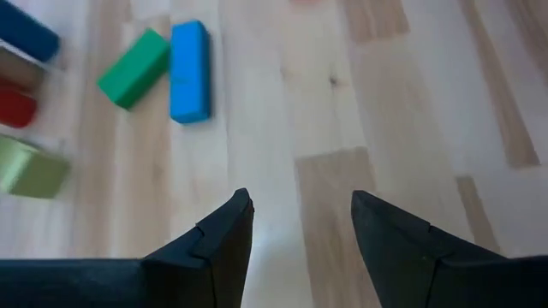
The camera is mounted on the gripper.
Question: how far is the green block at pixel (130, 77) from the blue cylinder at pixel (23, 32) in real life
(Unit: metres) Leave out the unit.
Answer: 0.106

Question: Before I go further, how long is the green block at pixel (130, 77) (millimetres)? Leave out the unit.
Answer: 60

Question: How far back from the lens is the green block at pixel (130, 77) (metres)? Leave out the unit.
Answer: 0.204

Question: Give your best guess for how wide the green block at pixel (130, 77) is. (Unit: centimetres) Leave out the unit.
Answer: 3.0

